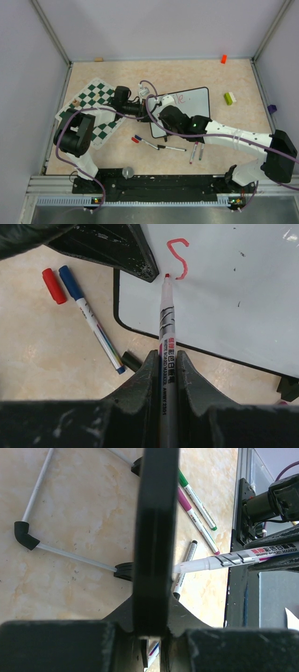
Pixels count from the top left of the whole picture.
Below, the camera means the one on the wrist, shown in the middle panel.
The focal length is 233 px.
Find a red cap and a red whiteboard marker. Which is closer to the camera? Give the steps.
Red cap: pixel (54, 286), depth ≈ 26.7 cm
Red whiteboard marker: pixel (166, 327), depth ≈ 14.4 cm
Comparison: 14.4 < 26.7
Closer: red whiteboard marker
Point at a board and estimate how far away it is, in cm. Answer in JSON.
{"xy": [271, 300], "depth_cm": 18.5}
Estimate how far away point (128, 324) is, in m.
0.25
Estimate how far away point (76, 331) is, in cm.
27.8
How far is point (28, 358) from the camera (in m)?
0.28
